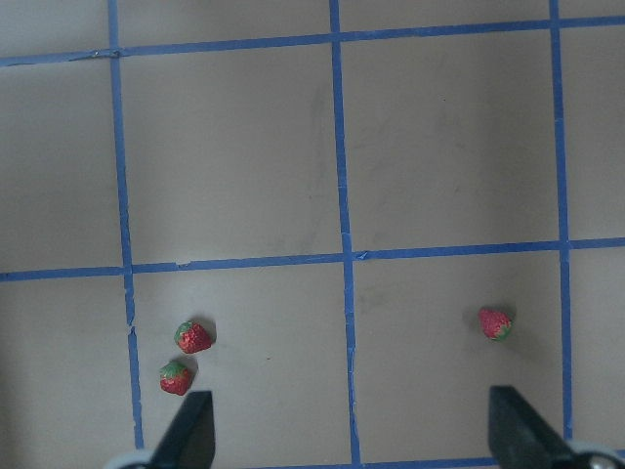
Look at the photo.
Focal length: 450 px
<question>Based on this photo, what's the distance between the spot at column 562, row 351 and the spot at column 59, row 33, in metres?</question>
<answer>~0.657 m</answer>
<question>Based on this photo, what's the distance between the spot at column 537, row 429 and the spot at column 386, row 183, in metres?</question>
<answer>~0.395 m</answer>
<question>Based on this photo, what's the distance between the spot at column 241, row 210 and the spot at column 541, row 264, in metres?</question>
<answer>~0.336 m</answer>
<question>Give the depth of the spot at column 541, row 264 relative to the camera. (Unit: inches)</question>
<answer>~19.6 in</answer>
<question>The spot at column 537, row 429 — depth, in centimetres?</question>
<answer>~11.7 cm</answer>
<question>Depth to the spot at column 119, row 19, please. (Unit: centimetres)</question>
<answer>~49.2 cm</answer>
